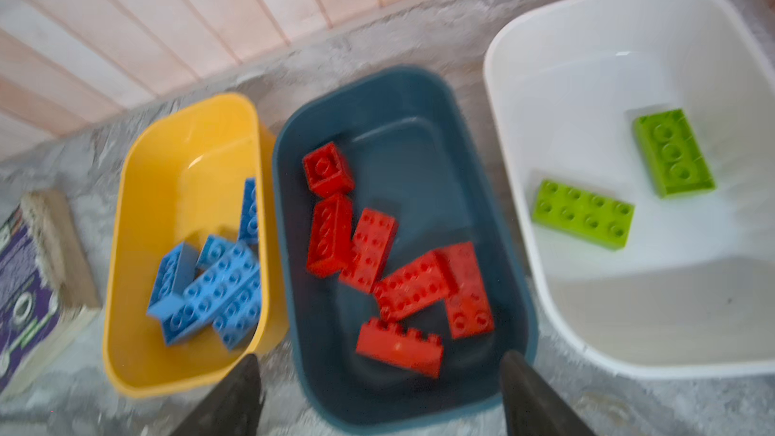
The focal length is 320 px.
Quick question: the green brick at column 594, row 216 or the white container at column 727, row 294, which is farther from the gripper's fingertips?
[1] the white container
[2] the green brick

1

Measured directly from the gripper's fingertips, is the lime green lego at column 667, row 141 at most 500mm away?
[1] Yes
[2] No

1

